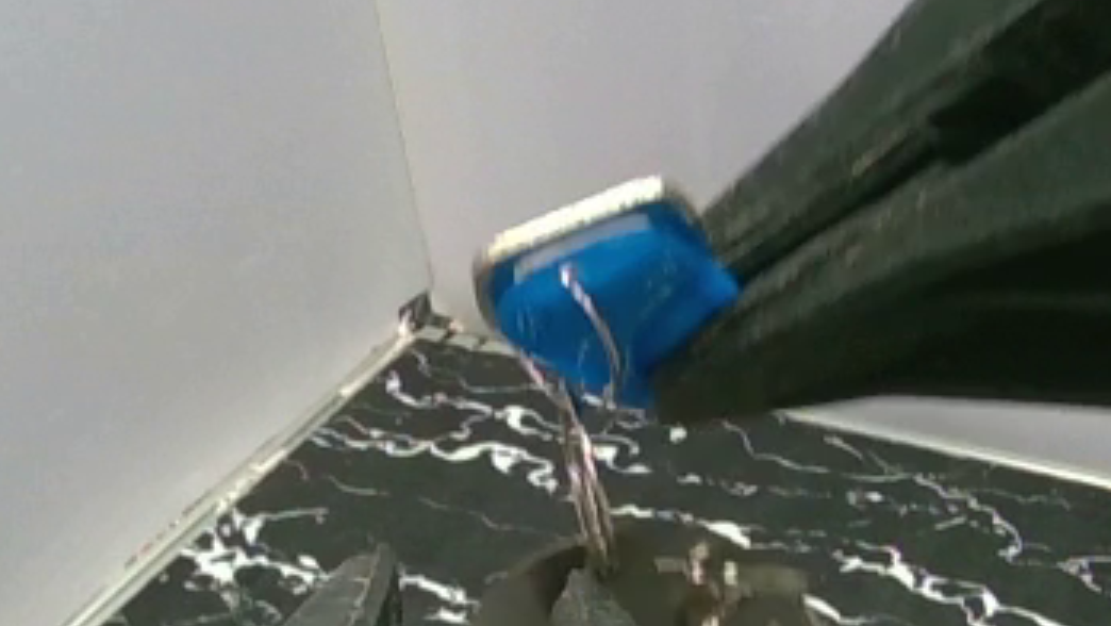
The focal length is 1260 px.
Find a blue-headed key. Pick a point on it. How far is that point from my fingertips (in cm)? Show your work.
Where the fingertips would meet: at (468, 602), depth ≈ 14.9 cm
Blue-headed key: at (617, 266), depth ≈ 12.9 cm
Ahead = object depth − fingertip depth = 12.9 − 14.9 = -2.0 cm
Right of the fingertips ≈ 1.5 cm
Down from the fingertips ≈ -3.7 cm
Total distance = √(ahead² + right² + down²) = √((-2.0)² + 1.5² + (-3.7)²) = 4.5 cm
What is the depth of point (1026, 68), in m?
0.119
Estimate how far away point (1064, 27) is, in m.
0.115
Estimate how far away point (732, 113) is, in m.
0.734
